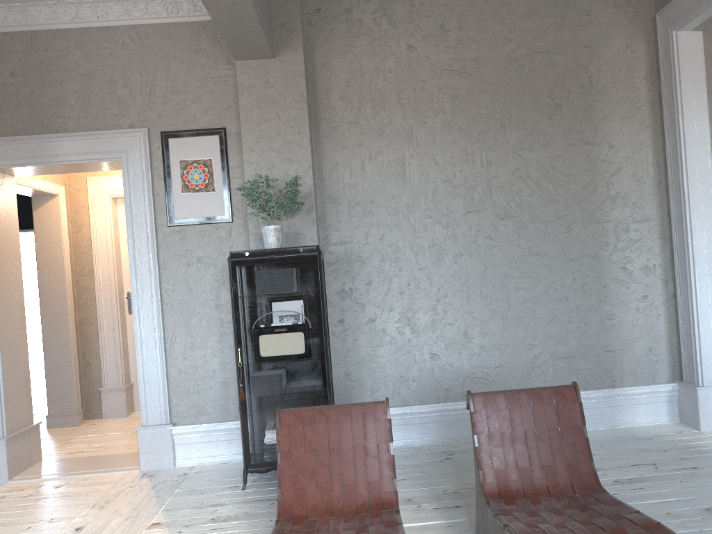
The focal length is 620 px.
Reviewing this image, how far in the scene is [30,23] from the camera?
4321 mm

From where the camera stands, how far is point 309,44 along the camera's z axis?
442 centimetres

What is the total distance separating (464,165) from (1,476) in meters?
3.91

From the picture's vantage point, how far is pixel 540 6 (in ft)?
14.8

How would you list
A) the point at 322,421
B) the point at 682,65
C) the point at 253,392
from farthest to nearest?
the point at 682,65 → the point at 253,392 → the point at 322,421

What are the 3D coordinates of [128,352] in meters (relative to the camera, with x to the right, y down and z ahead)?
(-2.59, 0.87, 6.29)

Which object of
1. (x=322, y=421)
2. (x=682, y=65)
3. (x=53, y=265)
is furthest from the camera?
(x=53, y=265)

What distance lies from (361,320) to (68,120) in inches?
98.7

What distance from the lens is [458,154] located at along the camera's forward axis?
4467 mm

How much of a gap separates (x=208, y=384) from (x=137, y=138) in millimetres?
1808

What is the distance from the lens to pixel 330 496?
2572 mm

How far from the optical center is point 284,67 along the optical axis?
13.8ft

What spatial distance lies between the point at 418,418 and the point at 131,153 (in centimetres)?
278

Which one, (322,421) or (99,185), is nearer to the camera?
(322,421)

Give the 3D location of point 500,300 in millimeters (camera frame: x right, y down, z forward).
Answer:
(861, 240, 4478)

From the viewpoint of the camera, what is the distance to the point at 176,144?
437 centimetres

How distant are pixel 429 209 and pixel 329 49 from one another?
135 centimetres

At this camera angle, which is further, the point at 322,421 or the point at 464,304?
the point at 464,304

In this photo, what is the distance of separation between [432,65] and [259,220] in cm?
168

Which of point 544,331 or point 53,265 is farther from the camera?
point 53,265

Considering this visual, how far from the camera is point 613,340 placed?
4518 mm

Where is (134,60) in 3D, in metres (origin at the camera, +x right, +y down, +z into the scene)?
(-1.76, -1.47, 4.36)

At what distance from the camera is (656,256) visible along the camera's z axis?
14.9 feet
